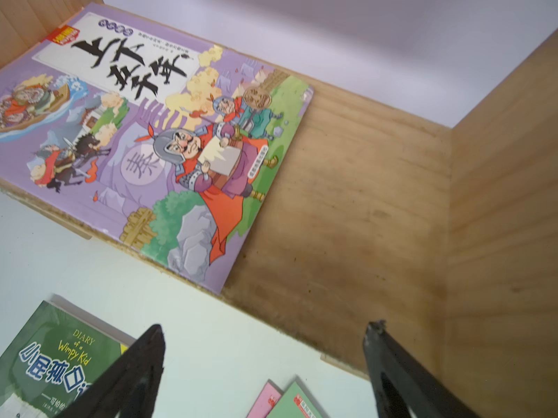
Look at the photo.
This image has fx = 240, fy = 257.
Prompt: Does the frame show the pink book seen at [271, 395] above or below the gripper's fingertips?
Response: Below

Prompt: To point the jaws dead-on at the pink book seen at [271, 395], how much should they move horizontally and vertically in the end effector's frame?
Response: Right: 0.011 metres / down: 0.237 metres

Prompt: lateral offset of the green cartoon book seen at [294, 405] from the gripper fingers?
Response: Right: 0.038 metres

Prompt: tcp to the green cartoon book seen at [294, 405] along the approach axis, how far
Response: 0.090 metres

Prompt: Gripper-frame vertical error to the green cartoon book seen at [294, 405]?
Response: Down: 0.242 metres

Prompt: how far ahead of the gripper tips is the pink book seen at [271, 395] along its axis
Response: 0.098 metres

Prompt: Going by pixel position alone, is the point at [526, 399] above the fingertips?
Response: No

